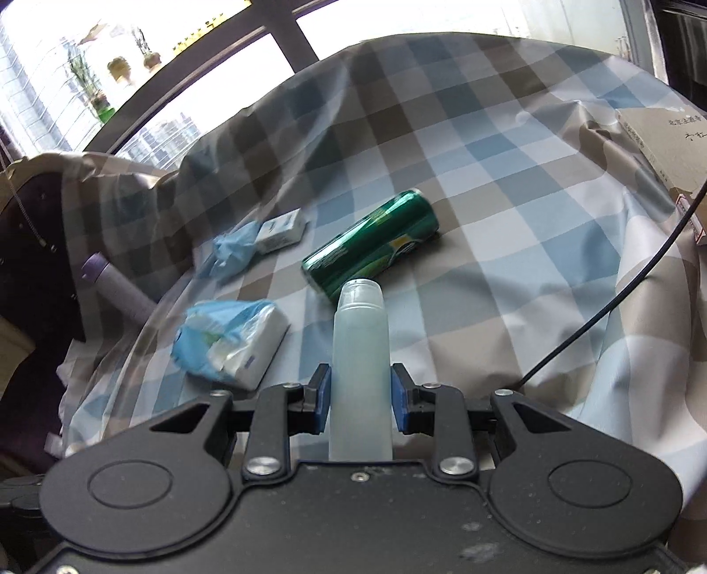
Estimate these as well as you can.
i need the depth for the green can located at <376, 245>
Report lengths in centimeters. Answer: 30.9 centimeters
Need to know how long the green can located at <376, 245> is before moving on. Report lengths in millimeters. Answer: 134 millimeters
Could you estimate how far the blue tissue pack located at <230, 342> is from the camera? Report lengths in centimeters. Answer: 30.2 centimeters
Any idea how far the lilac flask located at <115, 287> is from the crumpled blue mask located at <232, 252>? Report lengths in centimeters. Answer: 30.4 centimeters
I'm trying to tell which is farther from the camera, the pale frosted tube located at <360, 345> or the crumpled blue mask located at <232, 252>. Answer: the crumpled blue mask
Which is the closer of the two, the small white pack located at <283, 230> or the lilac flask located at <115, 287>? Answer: the small white pack
